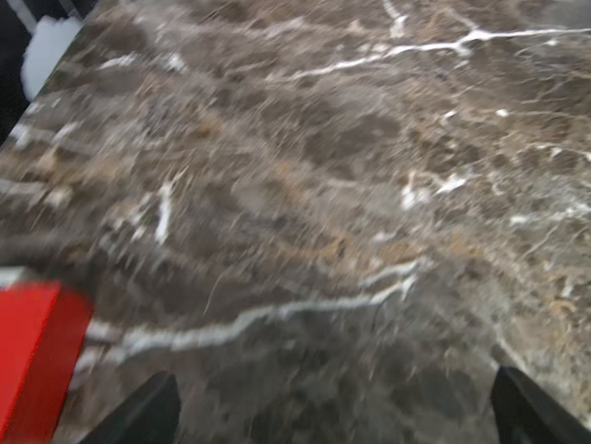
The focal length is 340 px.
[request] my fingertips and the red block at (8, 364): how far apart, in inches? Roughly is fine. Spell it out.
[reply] Six inches
